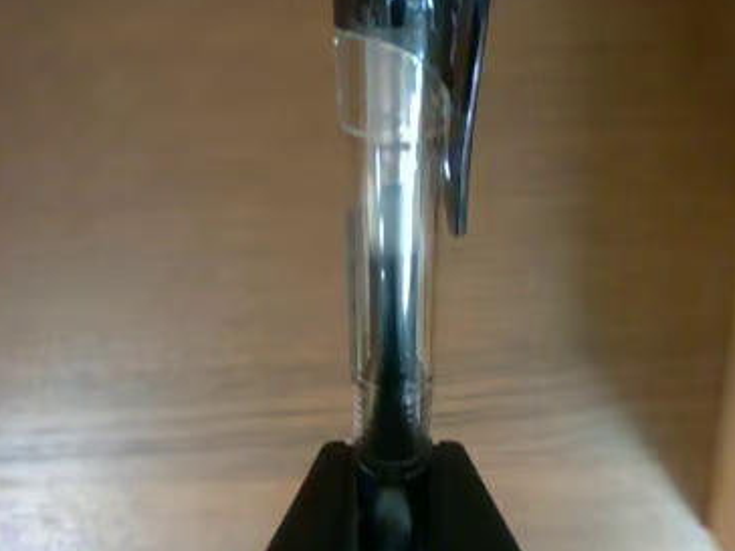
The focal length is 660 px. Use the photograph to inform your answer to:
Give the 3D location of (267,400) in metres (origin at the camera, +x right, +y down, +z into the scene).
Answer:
(-0.035, 0.044, 0.234)

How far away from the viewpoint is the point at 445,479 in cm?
8.0

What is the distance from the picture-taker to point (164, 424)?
0.782 ft

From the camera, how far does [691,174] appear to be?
20.1cm

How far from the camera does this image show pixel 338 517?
7.2 cm

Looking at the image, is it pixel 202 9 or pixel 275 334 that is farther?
pixel 275 334

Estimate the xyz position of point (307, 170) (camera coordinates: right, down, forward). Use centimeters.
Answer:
(-1.8, -3.3, 20.3)

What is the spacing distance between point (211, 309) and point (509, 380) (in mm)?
105

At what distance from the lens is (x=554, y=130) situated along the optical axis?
19.7 centimetres

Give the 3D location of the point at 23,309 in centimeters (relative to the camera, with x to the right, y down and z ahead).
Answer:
(-11.3, 1.1, 22.2)

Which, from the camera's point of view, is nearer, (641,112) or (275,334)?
(641,112)

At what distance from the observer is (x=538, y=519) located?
0.831ft

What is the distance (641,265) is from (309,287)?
0.361ft

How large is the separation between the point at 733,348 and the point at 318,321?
0.145 meters

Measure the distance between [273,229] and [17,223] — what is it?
0.264 ft

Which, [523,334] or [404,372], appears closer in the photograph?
[404,372]

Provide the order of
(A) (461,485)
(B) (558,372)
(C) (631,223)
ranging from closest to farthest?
(A) (461,485) < (C) (631,223) < (B) (558,372)

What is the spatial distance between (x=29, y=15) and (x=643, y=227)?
0.643 feet

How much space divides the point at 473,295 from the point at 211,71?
0.108m

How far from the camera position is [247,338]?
0.738 ft

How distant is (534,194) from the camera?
20.5 cm

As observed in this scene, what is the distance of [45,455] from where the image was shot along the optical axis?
24.4 centimetres

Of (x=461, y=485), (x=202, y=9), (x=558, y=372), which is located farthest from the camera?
(x=558, y=372)
